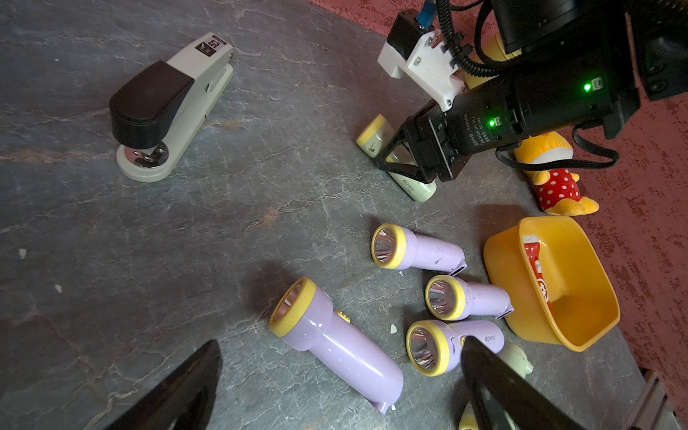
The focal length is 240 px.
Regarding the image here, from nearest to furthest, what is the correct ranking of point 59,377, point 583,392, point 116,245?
point 59,377 < point 116,245 < point 583,392

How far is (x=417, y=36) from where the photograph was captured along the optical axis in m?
0.214

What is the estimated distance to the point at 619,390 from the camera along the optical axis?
429mm

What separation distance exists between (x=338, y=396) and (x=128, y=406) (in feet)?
0.479

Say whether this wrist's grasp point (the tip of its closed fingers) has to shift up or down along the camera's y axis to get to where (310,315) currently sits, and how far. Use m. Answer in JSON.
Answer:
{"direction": "down", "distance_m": 0.019}

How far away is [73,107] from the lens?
18.9cm

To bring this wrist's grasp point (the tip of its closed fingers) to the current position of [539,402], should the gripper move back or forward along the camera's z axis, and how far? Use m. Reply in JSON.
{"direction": "back", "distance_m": 0.032}

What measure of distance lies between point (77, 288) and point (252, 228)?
0.379 ft

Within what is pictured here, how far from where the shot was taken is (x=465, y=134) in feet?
0.744

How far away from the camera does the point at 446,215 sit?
36.9 cm

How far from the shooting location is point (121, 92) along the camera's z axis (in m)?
0.154

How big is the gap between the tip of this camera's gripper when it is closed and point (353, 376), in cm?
11.6

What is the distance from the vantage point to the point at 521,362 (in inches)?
11.01

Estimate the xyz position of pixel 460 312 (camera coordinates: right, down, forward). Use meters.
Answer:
(0.126, 0.098, 0.255)

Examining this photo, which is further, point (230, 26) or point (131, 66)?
point (230, 26)

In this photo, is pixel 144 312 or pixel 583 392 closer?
pixel 144 312

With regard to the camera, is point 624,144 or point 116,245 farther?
point 624,144

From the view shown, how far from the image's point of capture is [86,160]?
181 mm

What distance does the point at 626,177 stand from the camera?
0.548 meters

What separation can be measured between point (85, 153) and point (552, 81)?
350 millimetres

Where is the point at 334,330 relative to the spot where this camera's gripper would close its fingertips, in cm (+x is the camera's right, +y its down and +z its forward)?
(-0.5, 3.5, 9.2)

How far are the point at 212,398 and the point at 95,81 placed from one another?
259 mm

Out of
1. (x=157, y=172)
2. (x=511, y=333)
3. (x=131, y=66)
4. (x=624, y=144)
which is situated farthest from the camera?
(x=624, y=144)

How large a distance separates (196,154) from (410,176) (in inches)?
8.77

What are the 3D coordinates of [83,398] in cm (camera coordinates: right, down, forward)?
(-15.1, 10.2, 14.1)

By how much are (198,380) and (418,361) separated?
8.65 inches

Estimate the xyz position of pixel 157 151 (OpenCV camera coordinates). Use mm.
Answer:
(-151, -48, 198)
